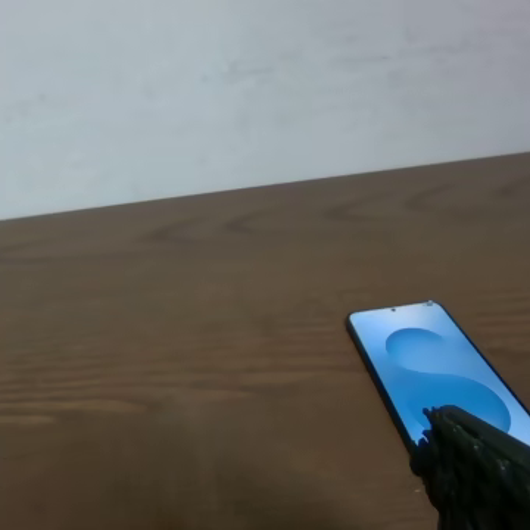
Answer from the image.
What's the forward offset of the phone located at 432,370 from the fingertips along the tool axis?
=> 0.178 metres
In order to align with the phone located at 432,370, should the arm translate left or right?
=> right
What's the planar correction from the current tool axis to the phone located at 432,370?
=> right 0.152 metres; down 0.125 metres
